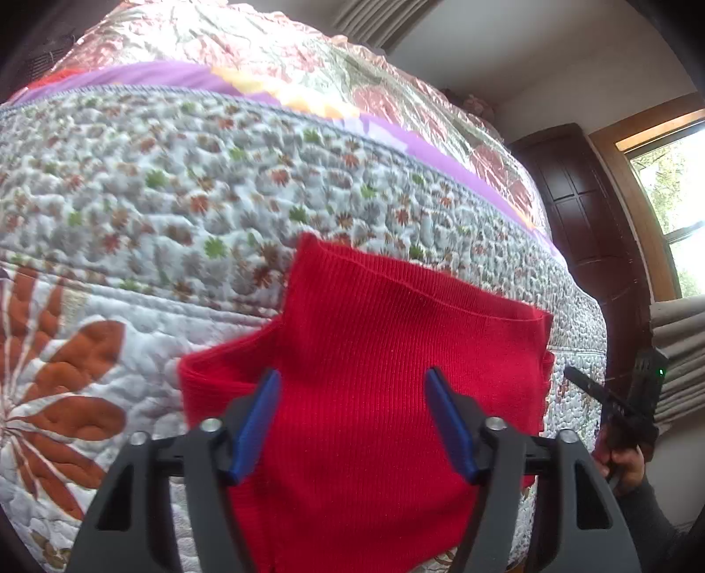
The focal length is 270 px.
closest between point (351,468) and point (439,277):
point (351,468)
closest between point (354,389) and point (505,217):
point (354,389)
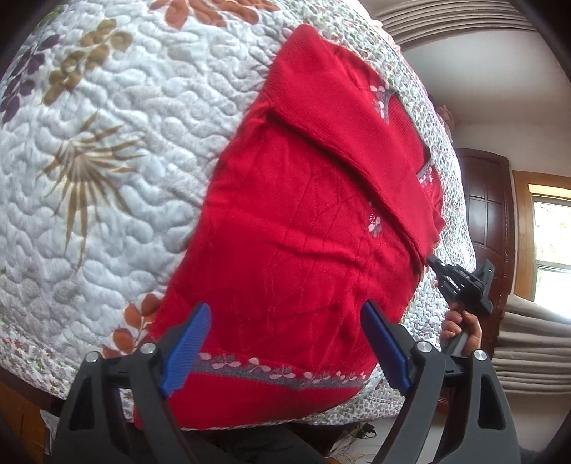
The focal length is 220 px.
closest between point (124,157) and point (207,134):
point (124,157)
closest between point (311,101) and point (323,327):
point (311,101)
